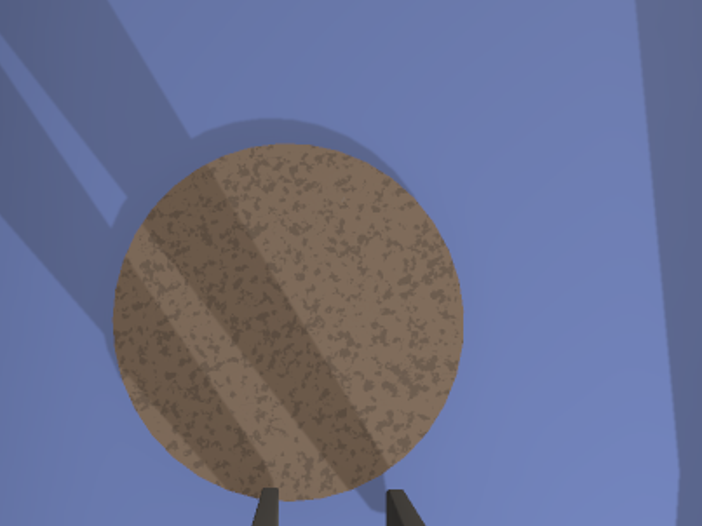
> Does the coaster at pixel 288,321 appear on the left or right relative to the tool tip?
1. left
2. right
1
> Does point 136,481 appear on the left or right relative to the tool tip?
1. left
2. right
1
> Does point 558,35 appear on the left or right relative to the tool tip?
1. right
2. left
1
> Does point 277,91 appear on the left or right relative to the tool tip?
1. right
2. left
2
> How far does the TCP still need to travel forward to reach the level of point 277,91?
2.4 centimetres
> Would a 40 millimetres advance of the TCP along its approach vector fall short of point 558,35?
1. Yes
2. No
2
